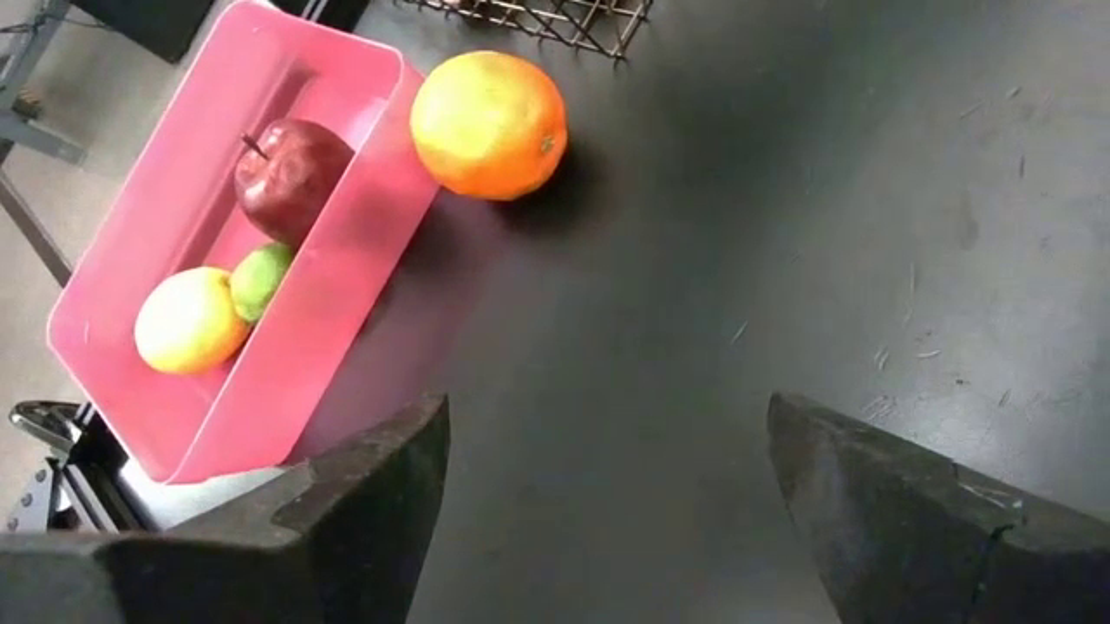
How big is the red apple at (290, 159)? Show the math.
Physical size ≈ 6.2 cm
Endpoints: (252, 224), (312, 123)
Apparent size = √((312 − 252)² + (224 − 123)²) = 117 px
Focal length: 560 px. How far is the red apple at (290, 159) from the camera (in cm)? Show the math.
Distance = focal length × physical size ÷ apparent size = 560 × 6.2 ÷ 117 = 29.7 cm
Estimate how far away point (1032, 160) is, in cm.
21.5
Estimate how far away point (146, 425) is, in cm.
31.6
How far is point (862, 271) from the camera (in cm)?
23.1
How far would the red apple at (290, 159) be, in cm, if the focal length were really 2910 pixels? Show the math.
Distance = focal length × physical size ÷ apparent size = 2910 × 6.2 ÷ 117 = 154.2 cm
